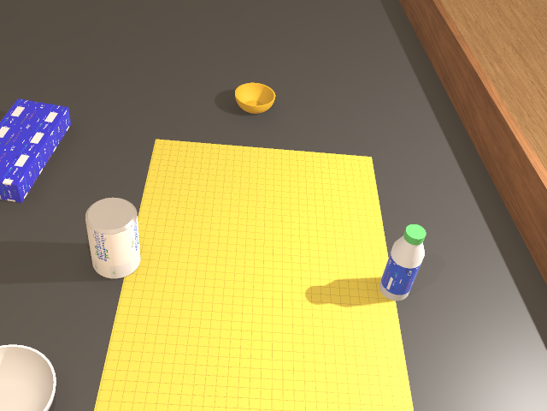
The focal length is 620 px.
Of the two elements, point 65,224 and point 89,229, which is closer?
point 89,229

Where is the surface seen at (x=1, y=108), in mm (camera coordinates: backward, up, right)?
(-1226, 192, -539)

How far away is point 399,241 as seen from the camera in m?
0.924

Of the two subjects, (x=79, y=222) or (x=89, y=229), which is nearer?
(x=89, y=229)

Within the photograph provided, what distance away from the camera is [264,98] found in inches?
51.99

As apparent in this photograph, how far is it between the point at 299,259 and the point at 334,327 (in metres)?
0.140

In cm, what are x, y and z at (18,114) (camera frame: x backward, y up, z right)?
(-115.1, 16.9, -47.5)

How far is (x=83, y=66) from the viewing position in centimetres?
135.8

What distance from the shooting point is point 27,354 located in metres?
0.809

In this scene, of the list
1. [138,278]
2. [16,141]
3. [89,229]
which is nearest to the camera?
[89,229]

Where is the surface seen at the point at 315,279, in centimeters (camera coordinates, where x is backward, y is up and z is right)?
(-99.7, -11.9, 6.8)

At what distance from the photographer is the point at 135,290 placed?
3.102 ft

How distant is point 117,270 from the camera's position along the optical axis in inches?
36.98

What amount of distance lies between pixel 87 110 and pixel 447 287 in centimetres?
77.4

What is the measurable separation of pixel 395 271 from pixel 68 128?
68.8 centimetres

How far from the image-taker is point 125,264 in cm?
93.7

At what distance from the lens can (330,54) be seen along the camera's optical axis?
4.918 ft

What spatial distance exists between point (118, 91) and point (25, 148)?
0.283 metres

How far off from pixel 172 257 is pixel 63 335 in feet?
0.678

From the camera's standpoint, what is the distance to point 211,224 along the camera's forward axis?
1059mm

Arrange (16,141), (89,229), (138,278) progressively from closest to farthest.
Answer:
1. (89,229)
2. (138,278)
3. (16,141)

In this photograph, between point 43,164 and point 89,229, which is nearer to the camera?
point 89,229

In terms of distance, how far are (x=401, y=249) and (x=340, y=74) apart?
63.9 cm
